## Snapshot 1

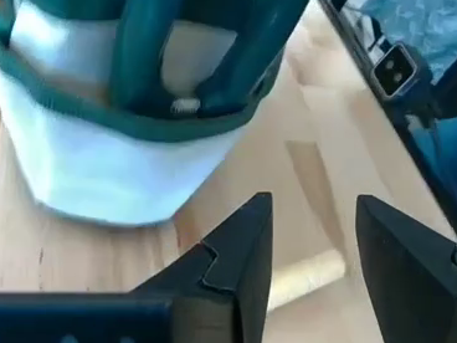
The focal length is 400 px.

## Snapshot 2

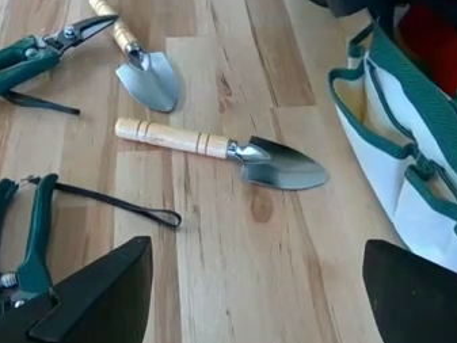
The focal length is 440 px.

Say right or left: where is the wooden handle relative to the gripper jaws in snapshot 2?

Left

